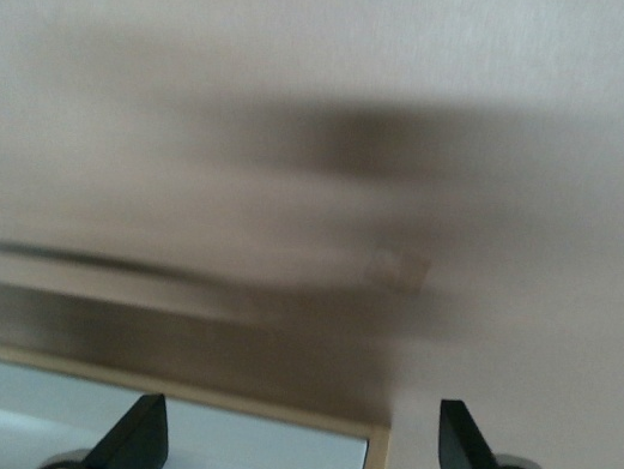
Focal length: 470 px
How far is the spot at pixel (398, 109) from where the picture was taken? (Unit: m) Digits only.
0.205

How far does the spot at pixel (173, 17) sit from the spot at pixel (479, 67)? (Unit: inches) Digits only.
5.6

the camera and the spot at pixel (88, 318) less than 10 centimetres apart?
no

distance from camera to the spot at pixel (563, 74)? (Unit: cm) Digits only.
18.4

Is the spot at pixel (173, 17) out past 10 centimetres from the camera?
yes

